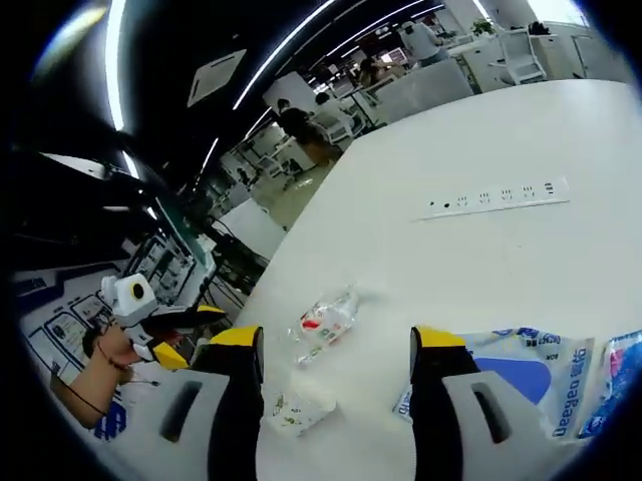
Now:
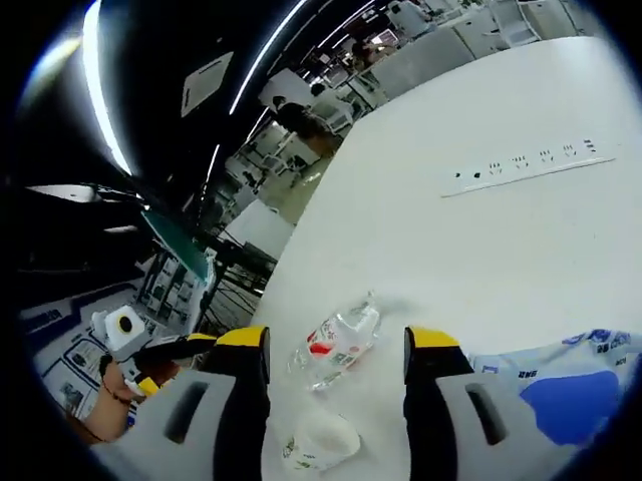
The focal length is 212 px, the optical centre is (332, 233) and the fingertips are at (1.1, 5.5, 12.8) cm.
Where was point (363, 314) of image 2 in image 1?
[345, 301]
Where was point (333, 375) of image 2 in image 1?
[317, 349]
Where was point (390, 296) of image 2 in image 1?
[366, 290]
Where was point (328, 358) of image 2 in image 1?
[316, 332]
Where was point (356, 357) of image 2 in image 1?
[337, 334]
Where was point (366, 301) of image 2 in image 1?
[347, 291]
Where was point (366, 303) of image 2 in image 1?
[347, 293]
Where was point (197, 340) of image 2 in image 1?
[205, 311]
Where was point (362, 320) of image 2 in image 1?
[344, 305]
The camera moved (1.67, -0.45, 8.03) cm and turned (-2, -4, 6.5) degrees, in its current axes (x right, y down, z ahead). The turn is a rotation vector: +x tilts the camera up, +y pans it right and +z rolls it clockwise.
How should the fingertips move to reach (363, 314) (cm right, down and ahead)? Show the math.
In image 1: (345, 301)
Lens distortion: too large to triangulate
Depth by eye ≈ 20.8 cm
Right of the camera ≈ 3.2 cm
Down from the camera ≈ 8.4 cm
From the fingertips = (right, down, depth) − fingertips = (3.2, 8.4, 20.8) − (1.1, 5.5, 12.8) = (2.1, 2.9, 8.0) cm
Between the fingers? no
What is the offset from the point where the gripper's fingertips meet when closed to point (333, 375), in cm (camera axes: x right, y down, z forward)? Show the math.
In image 1: (317, 349)
Lens distortion: too large to triangulate
Depth by eye ≈ 21.4 cm
Right of the camera ≈ 0.1 cm
Down from the camera ≈ 17.1 cm
From the fingertips = (right, down, depth) − fingertips = (0.1, 17.1, 21.4) − (1.1, 5.5, 12.8) = (-1.0, 11.6, 8.6) cm
Between the fingers? no
